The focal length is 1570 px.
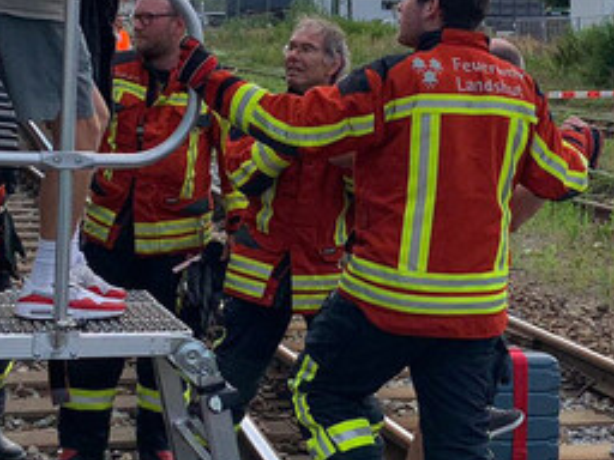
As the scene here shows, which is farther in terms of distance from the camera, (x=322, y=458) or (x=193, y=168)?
(x=193, y=168)

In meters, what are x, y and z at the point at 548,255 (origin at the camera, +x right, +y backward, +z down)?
(1.98, -12.87, 0.20)

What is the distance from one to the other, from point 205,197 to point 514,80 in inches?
70.9

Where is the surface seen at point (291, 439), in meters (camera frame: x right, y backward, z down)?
(-0.07, -7.04, 0.93)

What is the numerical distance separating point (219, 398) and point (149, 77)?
1.64 m

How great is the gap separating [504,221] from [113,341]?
128 cm

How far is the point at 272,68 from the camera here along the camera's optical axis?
41430 millimetres

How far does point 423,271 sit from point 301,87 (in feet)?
4.07

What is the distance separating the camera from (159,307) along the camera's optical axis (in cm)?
536

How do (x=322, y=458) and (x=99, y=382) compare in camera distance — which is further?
(x=99, y=382)

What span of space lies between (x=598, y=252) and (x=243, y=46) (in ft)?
138

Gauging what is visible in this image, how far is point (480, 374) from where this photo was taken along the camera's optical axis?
197 inches

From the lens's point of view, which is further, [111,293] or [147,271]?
[147,271]

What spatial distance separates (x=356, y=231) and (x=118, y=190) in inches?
54.8

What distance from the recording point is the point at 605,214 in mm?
15390

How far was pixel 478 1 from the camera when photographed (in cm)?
488

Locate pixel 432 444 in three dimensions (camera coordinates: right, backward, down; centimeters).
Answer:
(40, -503, 68)

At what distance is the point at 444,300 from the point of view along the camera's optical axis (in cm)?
480

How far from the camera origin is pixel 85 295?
4.97 m

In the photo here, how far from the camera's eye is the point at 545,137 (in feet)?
16.6

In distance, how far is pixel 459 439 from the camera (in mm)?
4984
